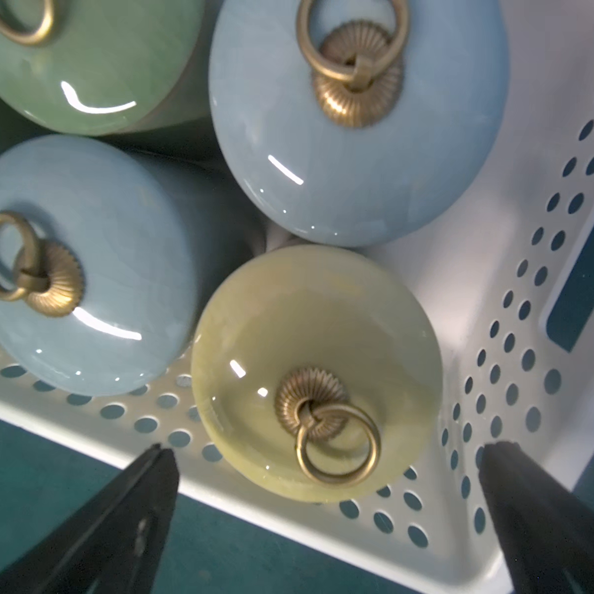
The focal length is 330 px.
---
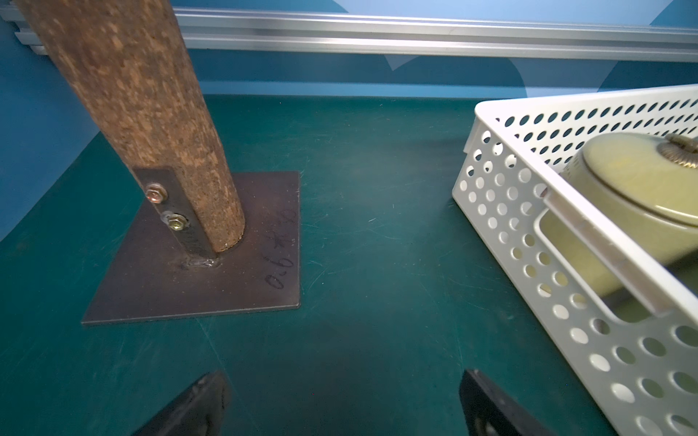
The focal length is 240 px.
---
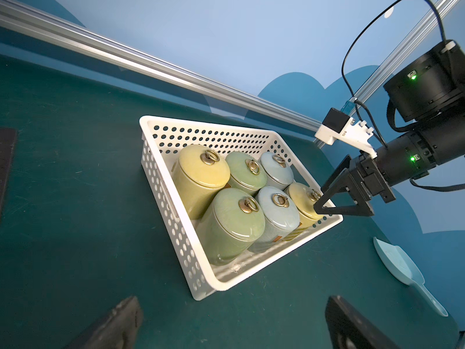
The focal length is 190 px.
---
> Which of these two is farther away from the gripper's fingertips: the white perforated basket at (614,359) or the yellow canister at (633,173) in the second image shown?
yellow canister
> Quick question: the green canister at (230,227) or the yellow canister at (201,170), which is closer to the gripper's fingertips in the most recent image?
green canister
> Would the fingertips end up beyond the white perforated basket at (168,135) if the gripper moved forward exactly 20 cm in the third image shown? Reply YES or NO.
NO.
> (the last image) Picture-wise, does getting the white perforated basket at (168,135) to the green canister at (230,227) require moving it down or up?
down
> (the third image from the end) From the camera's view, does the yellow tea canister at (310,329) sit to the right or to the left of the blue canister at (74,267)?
right
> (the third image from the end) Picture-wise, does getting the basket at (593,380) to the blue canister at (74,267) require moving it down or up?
up
